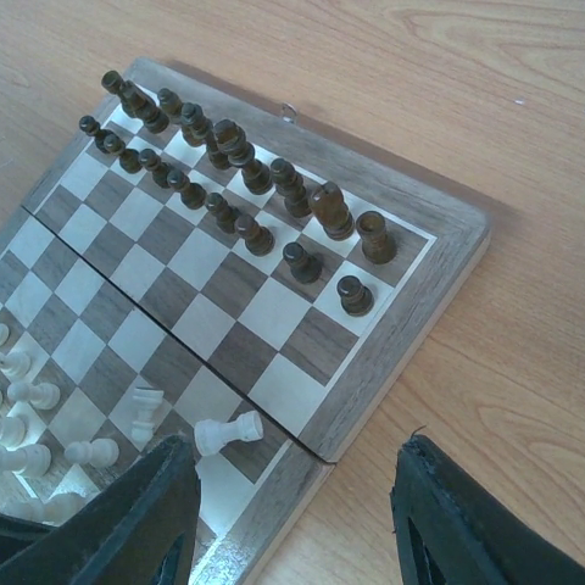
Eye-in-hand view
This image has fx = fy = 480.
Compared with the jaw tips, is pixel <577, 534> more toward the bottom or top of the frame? Pixel <577, 534> is nearer the bottom of the frame than the jaw tips.
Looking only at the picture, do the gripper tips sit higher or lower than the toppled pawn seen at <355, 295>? The gripper tips are lower in the picture.
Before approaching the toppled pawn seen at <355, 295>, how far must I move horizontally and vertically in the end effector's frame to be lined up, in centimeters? Move 2.7 cm right and 2.4 cm down.
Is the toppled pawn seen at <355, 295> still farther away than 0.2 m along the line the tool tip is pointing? no
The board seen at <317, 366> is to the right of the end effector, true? yes
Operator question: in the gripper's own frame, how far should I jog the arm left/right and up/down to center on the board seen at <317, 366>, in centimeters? You'd move 1.1 cm right and 6.4 cm down.
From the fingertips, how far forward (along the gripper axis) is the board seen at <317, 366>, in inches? Looks like 5.0 in.
